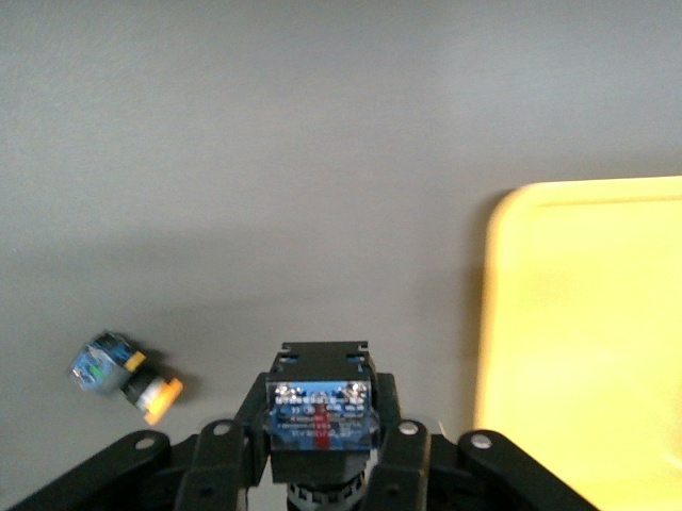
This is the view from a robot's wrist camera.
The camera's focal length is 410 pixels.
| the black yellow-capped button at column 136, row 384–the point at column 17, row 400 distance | 12.5cm |
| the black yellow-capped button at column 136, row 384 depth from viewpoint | 33.0cm |
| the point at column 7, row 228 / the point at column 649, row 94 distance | 50.1cm |
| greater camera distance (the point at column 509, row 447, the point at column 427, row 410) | the point at column 427, row 410 |
